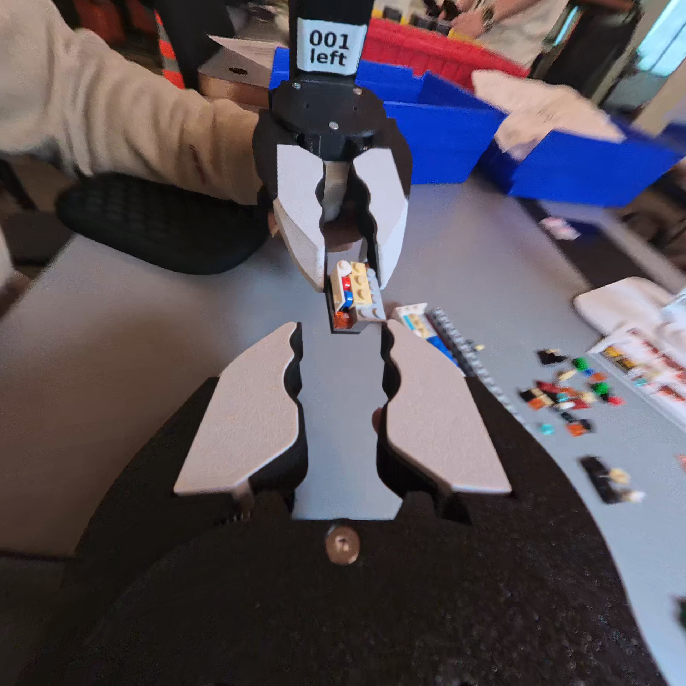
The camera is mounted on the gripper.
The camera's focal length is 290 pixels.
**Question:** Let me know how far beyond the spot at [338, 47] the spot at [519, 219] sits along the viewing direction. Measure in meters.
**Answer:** 0.276

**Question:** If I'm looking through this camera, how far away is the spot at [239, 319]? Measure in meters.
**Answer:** 0.233

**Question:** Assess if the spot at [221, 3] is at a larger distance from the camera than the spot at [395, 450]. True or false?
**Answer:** True

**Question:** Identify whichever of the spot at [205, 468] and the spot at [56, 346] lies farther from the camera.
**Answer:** spot at [56, 346]

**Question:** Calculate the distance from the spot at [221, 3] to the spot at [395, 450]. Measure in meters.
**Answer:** 1.370

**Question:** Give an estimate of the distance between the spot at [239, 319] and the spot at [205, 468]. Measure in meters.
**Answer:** 0.182

